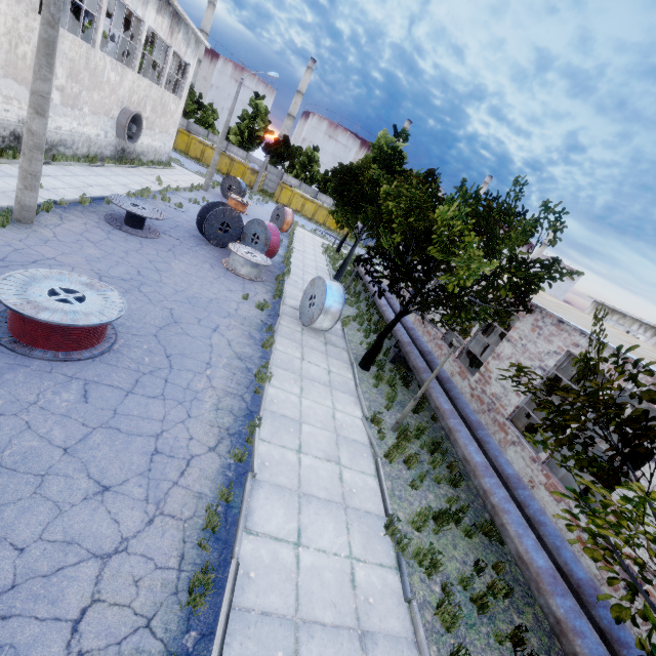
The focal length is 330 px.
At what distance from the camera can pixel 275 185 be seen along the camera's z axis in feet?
165

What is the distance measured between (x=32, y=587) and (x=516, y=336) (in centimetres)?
1427

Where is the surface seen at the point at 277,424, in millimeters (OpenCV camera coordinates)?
(-1182, 2256, 7641)

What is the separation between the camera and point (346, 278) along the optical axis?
2302 cm

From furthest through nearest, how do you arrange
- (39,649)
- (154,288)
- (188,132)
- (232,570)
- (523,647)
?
(188,132) > (154,288) > (523,647) > (232,570) > (39,649)

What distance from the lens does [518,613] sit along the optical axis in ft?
20.8

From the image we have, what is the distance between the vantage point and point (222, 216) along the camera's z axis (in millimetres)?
15859

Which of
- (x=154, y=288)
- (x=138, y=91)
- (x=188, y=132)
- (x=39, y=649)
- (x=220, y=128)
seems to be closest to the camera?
(x=39, y=649)

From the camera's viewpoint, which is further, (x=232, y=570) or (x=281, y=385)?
(x=281, y=385)

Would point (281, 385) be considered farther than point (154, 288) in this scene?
No

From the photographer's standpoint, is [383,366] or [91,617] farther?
[383,366]

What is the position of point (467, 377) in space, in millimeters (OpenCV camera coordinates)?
(6125, 2176, 14359)

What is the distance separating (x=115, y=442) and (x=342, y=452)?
4.73 m

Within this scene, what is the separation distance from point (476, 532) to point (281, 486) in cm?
461

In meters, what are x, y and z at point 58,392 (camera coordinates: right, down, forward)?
(-4.71, 1.12, 5.74)

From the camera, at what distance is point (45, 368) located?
19.7 feet

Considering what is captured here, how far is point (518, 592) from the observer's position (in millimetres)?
6770

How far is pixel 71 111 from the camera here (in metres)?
16.2

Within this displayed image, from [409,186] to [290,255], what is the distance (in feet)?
40.8

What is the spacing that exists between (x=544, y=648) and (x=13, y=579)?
27.4ft

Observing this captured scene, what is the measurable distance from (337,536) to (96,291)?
708 cm

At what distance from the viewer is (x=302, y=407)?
8664mm

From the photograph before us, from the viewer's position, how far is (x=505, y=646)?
18.5 feet
